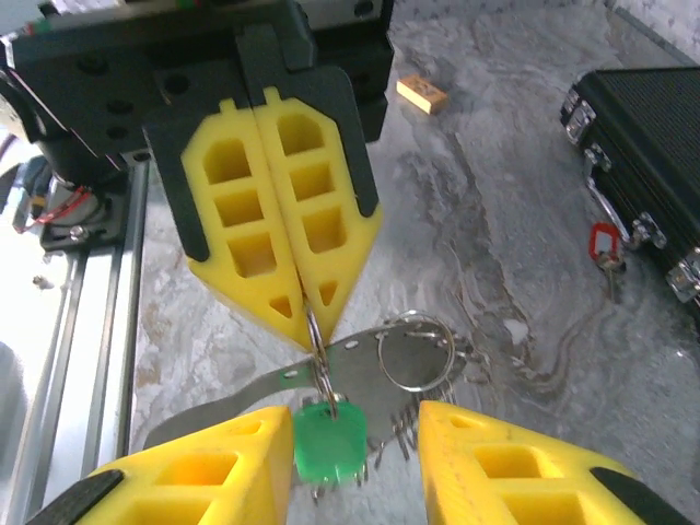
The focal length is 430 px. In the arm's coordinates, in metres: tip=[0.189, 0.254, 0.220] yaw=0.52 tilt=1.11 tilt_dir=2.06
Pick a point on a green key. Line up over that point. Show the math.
Green key: at (329, 445)
Going straight down, the gripper lands at: (353, 445)
Error right in the image ≈ -0.006 m
Error up in the image ≈ 0.000 m
Image right, in the arm's axes = (cos(yaw), sin(yaw)) = (cos(0.52), sin(0.52)) = (0.868, 0.497)
Image up, in the arm's axes = (-sin(yaw), cos(yaw)) = (-0.497, 0.868)
Move = error right * image right + error up * image up = -0.006 * (0.868, 0.497) + 0.000 * (-0.497, 0.868) = (-0.005, -0.003) m
Goal = tip + move = (0.189, 0.254) + (-0.005, -0.003) = (0.184, 0.251) m
Length of the move = sqrt((-0.005)^2 + (-0.003)^2) = 0.006 m
Lined up before moving (within 0.02 m)? 0.006 < 0.02, so yes
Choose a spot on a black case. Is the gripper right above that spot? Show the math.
Black case: at (632, 119)
Going straight down, the gripper lands at: (353, 445)
Error right in the image ≈ 0.269 m
Error up in the image ≈ 0.314 m
Image right, in the arm's axes = (cos(yaw), sin(yaw)) = (cos(0.52), sin(0.52)) = (0.868, 0.497)
Image up, in the arm's axes = (-sin(yaw), cos(yaw)) = (-0.497, 0.868)
Move = error right * image right + error up * image up = 0.269 * (0.868, 0.497) + 0.314 * (-0.497, 0.868) = (0.077, 0.406) m
Goal = tip + move = (0.189, 0.254) + (0.077, 0.406) = (0.266, 0.660) m
Length of the move = sqrt(0.077^2 + 0.406^2) = 0.413 m
Lined up (within 0.02 m)? 0.413 >= 0.02, so no
